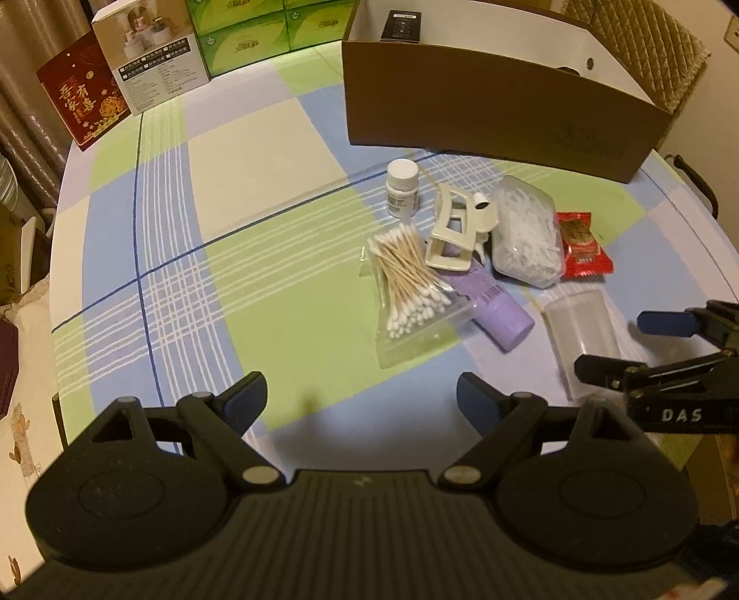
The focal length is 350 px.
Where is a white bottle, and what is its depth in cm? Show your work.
Position in the image: (401, 184)
Edges: (386, 188), (418, 188)
Size in pixels = 418 - 386 = 32 px
True size: about 2.5 cm
Depth = focal length * true size / size in pixels = 350 * 2.5 / 32 = 27.3 cm
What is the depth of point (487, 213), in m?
0.246
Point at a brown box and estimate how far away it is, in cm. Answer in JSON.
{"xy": [483, 84], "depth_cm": 24.2}
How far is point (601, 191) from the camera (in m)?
0.301
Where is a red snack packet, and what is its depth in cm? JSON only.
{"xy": [586, 259], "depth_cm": 23.7}
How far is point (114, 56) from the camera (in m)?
0.289
